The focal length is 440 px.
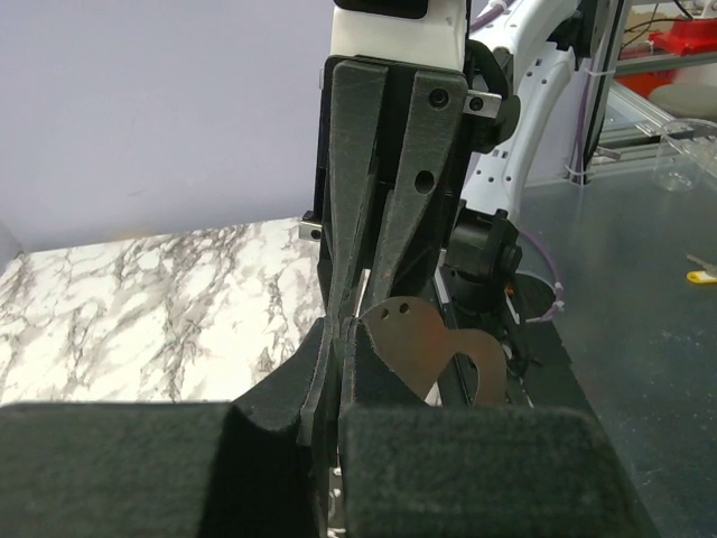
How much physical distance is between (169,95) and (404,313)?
2.188 ft

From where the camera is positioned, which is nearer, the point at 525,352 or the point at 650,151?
the point at 525,352

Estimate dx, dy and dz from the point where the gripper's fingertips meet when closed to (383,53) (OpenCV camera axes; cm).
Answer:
(1.6, -11.3, 3.7)

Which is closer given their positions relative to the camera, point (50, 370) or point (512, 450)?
point (512, 450)

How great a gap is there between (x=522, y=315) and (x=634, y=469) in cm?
20.7

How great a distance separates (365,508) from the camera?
0.030m

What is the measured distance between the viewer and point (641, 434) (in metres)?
0.431

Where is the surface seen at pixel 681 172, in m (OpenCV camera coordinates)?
(0.553, -0.177, 0.751)

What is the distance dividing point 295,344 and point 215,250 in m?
0.272

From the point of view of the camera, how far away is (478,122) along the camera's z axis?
0.195 meters

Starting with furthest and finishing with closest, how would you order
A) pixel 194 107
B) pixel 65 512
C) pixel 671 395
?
pixel 194 107
pixel 671 395
pixel 65 512

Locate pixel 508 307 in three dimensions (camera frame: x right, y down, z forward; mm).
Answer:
(189, 43, 568)

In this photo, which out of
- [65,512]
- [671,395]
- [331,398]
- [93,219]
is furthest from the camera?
[93,219]

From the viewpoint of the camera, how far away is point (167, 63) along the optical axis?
64.2 centimetres

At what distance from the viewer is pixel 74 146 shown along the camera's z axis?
711 millimetres

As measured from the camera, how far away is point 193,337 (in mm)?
598

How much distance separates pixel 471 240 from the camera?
0.472m

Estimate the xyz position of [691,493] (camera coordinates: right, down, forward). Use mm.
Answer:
(293, 195, 386)

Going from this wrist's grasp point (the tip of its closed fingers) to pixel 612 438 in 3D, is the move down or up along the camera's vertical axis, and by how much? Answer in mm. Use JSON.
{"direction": "down", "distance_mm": 144}

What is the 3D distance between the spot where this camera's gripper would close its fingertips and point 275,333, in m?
0.456

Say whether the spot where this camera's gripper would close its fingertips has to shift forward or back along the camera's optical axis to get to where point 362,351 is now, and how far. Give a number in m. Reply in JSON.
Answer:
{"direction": "back", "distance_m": 0.036}

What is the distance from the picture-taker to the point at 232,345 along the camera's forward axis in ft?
1.903

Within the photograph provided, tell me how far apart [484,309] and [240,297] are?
0.348m

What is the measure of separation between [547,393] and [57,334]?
0.666 meters

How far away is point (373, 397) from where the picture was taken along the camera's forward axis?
0.274 feet

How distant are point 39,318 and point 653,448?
2.684ft

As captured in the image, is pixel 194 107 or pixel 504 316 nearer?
pixel 504 316
